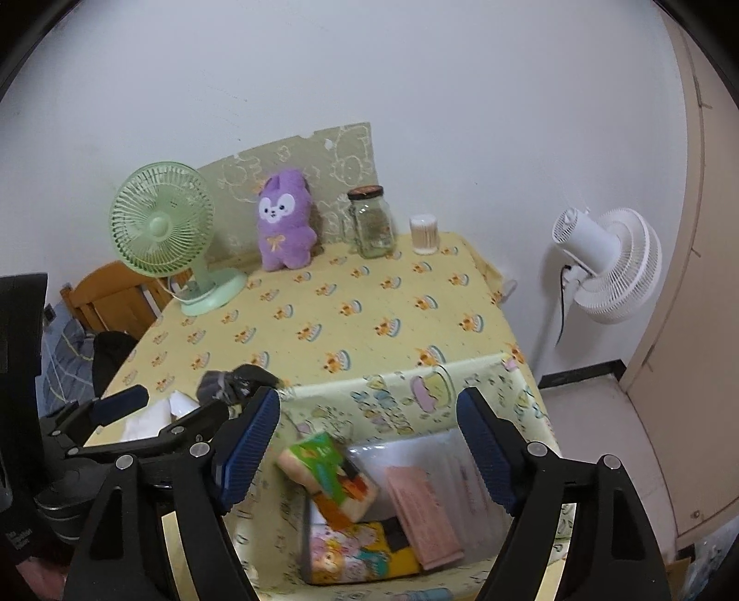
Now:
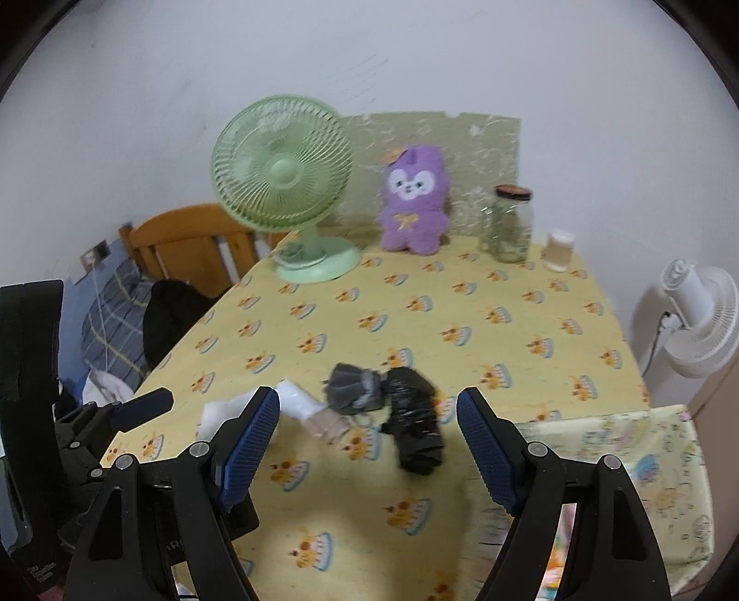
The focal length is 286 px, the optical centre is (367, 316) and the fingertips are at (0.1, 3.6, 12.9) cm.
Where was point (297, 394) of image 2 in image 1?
[183, 400]
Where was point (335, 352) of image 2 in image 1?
[215, 365]
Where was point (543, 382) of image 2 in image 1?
[385, 359]
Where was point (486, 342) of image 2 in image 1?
[335, 333]
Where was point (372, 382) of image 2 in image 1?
[224, 380]
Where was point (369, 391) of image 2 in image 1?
[222, 388]
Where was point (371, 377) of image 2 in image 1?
[224, 376]
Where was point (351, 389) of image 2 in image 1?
[210, 388]
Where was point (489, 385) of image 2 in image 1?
[330, 370]
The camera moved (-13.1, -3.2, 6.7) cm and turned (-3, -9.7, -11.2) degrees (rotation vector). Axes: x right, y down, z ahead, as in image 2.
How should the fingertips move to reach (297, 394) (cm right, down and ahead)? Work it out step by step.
In image 1: (183, 400)
Lens distortion: too large to triangulate
Depth: about 28.7 cm
Right of the camera: about -7.4 cm
Down from the camera: about 8.1 cm
From the fingertips = (right, down, depth) - fingertips = (-7.4, 8.1, 28.7) - (0.1, 3.6, 12.9) = (-7.5, 4.5, 15.8) cm
Is that point where the fingertips would close? no
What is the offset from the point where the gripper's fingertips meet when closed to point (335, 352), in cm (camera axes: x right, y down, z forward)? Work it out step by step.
In image 1: (215, 365)
Lens distortion: too large to triangulate
Depth: about 35.7 cm
Right of the camera = (x - centre x) * depth / focal length = (335 - 367) * 35.7 / 286 = -4.0 cm
Down from the camera = (y - centre y) * depth / focal length = (352 - 316) * 35.7 / 286 = 4.5 cm
From the fingertips = (right, down, depth) - fingertips = (-4.0, 4.5, 35.7) - (0.1, 3.6, 12.9) = (-4.1, 0.9, 22.8) cm
Is that point where the fingertips would close? no
